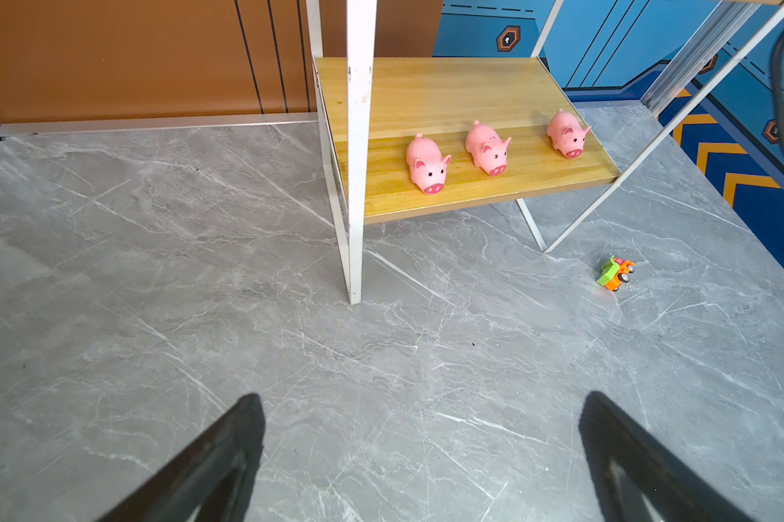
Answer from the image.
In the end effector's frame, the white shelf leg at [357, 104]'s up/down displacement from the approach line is 2.5 inches up.
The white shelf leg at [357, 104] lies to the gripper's left.
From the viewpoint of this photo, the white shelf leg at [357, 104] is 6.5 inches away.
